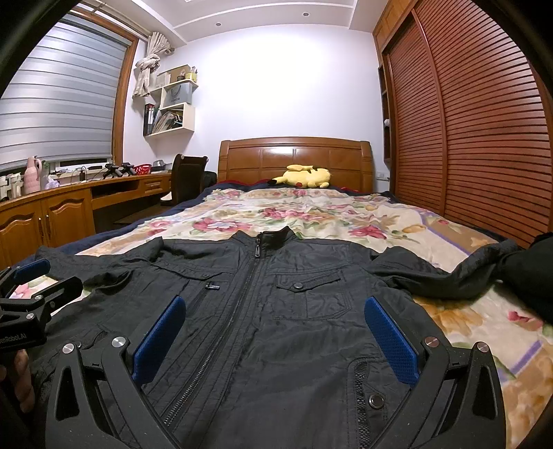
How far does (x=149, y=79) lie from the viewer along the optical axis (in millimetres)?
1538

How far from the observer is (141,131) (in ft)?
5.701

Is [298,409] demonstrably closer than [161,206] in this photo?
Yes

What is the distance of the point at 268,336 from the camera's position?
0.227 m

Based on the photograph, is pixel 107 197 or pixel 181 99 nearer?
pixel 107 197

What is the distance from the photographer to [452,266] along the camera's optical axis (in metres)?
0.377

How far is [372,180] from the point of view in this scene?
1757mm

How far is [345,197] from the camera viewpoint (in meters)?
1.473

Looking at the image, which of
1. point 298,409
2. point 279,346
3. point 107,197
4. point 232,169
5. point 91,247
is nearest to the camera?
point 298,409

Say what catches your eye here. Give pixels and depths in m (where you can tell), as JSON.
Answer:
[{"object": "floral bedspread", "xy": [311, 210]}, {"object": "zipped black jacket", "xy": [263, 311], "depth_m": 0.285}]

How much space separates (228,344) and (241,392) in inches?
2.83

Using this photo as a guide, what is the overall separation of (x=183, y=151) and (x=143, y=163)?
1.524ft

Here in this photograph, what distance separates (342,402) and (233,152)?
6.704 feet

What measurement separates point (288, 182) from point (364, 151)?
809mm

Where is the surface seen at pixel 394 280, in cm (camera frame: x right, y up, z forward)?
(19.5, -7.3, 30.8)

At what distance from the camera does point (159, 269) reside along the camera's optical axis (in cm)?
36.1

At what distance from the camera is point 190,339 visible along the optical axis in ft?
0.677

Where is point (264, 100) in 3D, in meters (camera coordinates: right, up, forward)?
(-0.103, 1.315, 1.780)
